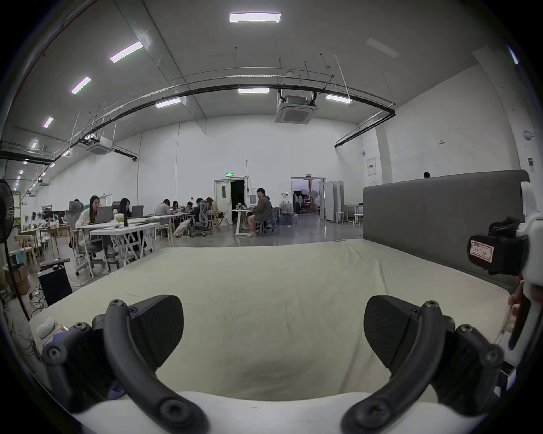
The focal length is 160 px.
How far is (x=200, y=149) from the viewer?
6688 mm

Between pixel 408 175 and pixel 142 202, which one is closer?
pixel 408 175

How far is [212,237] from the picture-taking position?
14.543 feet

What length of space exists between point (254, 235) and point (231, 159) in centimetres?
419.2

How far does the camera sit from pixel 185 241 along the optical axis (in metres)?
3.92

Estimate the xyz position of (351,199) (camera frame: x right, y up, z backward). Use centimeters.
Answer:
(413.7, 96.4, -773.1)

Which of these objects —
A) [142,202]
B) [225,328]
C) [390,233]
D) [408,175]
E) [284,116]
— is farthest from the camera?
[142,202]

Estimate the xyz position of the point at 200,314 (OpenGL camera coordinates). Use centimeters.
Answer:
(-24.7, -33.7, -45.6)

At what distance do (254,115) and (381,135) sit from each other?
6.52 metres

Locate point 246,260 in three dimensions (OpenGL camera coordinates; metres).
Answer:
(-0.168, -0.290, -1.040)

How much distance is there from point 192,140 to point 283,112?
5.15m

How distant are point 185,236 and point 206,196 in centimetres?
289.1

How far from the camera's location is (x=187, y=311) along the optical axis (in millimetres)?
465

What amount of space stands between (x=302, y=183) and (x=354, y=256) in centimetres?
734.9

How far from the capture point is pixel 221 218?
6.23 metres

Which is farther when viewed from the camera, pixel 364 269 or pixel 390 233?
pixel 390 233

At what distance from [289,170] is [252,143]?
2.16 metres

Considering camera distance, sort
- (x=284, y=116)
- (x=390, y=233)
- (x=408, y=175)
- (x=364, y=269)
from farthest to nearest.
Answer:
1. (x=408, y=175)
2. (x=284, y=116)
3. (x=390, y=233)
4. (x=364, y=269)

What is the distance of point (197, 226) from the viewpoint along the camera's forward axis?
173.81 inches

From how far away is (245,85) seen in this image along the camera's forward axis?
2961 mm

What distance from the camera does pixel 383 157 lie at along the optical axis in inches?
250.69

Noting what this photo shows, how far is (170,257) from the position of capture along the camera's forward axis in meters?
1.06

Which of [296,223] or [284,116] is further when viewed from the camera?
[296,223]
